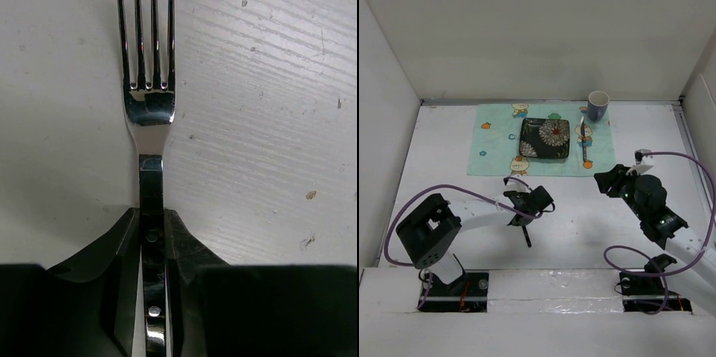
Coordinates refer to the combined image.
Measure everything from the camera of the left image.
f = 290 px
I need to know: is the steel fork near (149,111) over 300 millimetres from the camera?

Nope.

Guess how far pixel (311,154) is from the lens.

150 millimetres.

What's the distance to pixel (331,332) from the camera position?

30 millimetres.

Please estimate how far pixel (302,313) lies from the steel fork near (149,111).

113 millimetres.

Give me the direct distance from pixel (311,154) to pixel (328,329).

133 millimetres.

